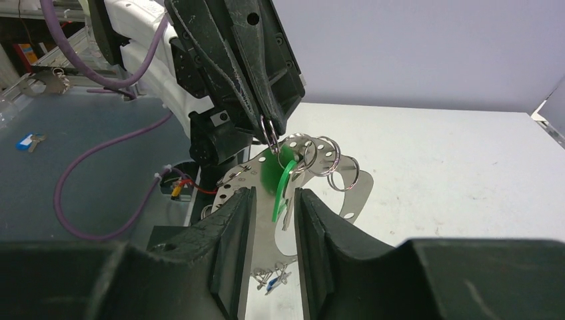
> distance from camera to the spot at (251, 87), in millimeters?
Around 166 mm.
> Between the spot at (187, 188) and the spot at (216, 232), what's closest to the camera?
Pretty sure it's the spot at (216, 232).
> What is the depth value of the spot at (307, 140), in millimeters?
The spot at (307, 140) sits about 156 mm away.
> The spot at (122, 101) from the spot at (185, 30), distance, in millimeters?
~581 mm
